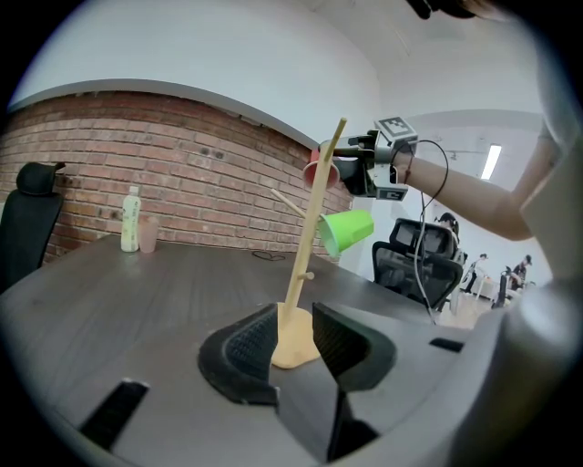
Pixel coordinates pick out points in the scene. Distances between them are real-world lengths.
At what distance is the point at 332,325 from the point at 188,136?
32.54 inches

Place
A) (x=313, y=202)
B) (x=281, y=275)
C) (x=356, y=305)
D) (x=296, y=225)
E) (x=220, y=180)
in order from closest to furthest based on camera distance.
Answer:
(x=313, y=202), (x=356, y=305), (x=281, y=275), (x=220, y=180), (x=296, y=225)

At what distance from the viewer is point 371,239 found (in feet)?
3.53

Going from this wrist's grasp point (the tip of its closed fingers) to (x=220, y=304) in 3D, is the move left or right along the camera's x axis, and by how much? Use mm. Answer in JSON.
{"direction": "left", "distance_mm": 168}

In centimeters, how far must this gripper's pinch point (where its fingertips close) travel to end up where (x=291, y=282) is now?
11.5

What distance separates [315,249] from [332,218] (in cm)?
84.3

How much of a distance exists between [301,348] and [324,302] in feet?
0.66

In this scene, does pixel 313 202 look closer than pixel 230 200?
Yes

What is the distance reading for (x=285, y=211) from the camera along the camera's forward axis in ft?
2.71

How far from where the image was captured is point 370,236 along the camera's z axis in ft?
3.48

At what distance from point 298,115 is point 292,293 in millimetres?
817

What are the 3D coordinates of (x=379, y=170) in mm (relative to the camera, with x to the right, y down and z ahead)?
(152, -113, 206)

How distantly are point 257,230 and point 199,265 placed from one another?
385 millimetres

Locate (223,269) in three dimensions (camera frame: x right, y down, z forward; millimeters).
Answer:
(-239, 122, 436)

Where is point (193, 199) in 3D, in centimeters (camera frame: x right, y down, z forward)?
(-46.5, -16.3, 55.0)

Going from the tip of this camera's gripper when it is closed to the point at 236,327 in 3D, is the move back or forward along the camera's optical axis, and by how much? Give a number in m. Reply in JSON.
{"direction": "back", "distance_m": 0.050}

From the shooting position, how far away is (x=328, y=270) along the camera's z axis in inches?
27.29

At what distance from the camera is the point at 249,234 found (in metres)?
0.73

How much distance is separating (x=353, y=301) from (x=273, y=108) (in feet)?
2.91

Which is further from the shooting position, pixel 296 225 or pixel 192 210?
pixel 296 225

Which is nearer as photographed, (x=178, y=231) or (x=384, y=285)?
(x=178, y=231)

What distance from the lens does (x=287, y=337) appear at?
210mm

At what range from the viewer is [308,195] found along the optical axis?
0.90 metres

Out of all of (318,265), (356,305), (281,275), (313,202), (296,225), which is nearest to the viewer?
(313,202)

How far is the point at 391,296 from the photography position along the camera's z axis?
472 millimetres

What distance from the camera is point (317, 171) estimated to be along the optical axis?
0.20 metres

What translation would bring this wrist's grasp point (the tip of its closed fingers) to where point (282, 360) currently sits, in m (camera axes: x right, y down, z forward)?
(-0.023, 0.134, 0.050)
